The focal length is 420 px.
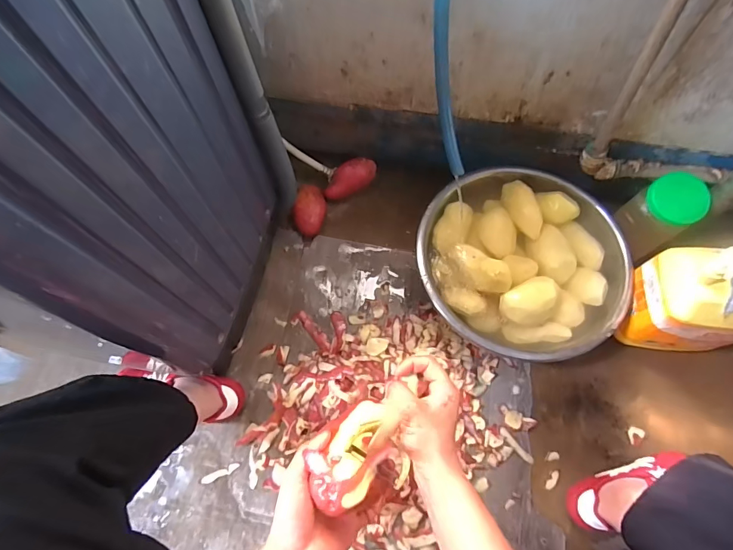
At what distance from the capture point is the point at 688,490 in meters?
0.504

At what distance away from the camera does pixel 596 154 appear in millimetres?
749

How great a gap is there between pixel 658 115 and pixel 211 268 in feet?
2.471

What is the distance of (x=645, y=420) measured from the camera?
0.782m

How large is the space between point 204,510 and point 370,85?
2.653 feet

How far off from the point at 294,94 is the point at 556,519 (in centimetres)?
89.9

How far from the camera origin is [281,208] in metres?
0.840

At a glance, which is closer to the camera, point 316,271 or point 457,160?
point 457,160

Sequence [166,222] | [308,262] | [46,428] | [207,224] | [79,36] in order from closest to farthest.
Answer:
[79,36] → [46,428] → [166,222] → [207,224] → [308,262]

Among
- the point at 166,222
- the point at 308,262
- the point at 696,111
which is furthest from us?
the point at 308,262

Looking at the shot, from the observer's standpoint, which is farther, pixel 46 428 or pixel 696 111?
pixel 696 111

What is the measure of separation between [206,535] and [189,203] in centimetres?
57.4

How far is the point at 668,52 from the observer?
0.589 meters

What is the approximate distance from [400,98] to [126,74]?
499 mm

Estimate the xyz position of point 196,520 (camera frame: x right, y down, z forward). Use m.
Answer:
(-0.296, 0.426, 0.725)

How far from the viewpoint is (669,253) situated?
692 mm

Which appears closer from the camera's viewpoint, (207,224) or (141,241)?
(141,241)

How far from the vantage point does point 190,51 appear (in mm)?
458

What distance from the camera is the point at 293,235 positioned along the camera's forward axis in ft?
2.984

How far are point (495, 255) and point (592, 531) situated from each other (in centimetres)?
50.3

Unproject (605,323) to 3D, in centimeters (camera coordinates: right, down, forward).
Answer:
(41.8, 8.4, 73.5)

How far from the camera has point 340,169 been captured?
922 millimetres

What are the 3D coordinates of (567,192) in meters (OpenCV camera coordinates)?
(0.393, -0.162, 0.820)
